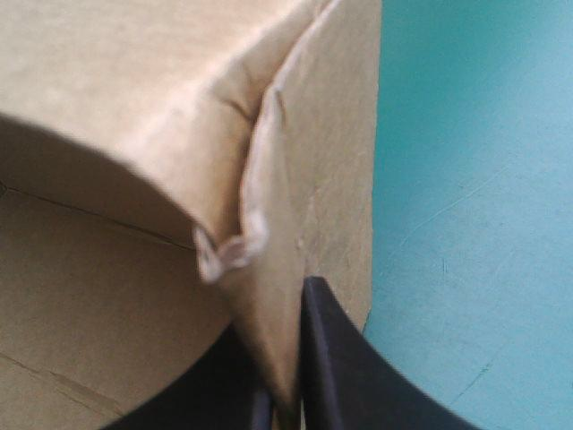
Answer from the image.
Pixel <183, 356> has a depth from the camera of 21.9 centimeters.
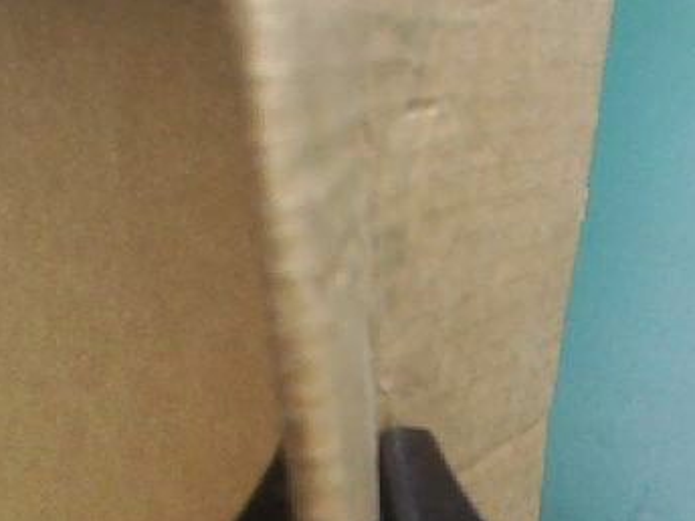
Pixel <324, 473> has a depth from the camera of 9.2 centimeters.
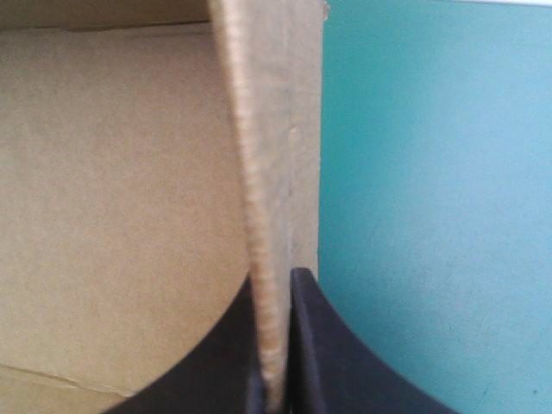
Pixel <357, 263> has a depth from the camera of 43.3 centimeters.
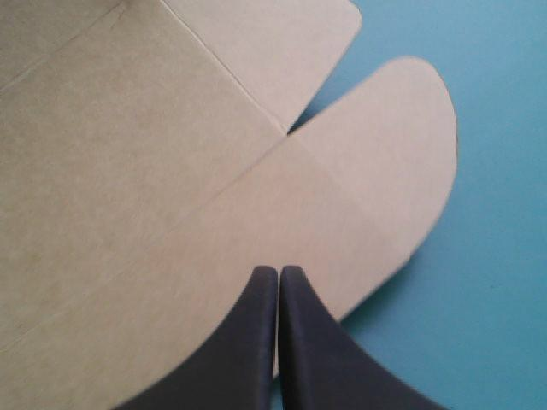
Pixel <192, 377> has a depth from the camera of 6.7 centimeters.
